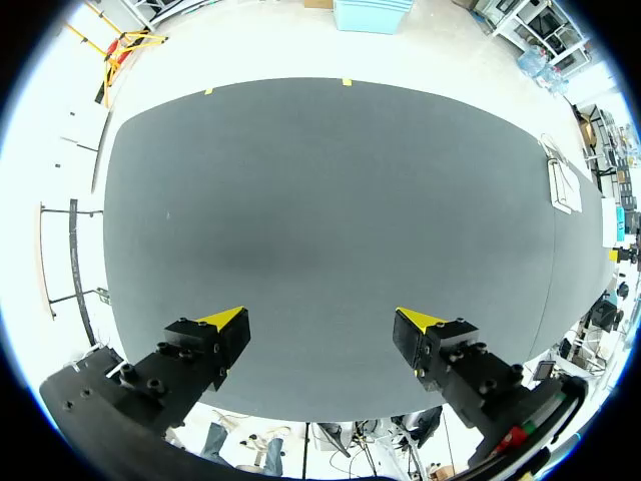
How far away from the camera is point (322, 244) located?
317mm

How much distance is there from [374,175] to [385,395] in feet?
1.356

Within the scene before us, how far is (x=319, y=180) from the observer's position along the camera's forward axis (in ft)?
1.028

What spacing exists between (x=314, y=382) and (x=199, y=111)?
1.834 feet

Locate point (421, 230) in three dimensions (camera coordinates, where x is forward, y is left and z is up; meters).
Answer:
(0.314, -0.162, 0.012)

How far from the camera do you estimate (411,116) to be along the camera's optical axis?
0.307 m

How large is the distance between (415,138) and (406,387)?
18.49 inches

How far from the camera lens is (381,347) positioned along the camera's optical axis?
12.63 inches

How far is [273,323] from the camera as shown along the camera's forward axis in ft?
1.055

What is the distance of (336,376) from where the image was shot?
0.324 metres

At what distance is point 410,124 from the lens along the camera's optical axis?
0.308 metres

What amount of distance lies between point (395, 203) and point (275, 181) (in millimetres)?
188

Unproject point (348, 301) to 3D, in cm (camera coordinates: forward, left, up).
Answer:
(31.9, -4.3, -9.7)

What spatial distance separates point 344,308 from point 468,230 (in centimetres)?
25.8

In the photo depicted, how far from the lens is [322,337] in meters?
0.321

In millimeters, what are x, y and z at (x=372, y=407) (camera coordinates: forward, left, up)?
(326, -107, -349)

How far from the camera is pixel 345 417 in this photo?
32.7 cm

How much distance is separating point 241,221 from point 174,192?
0.155m
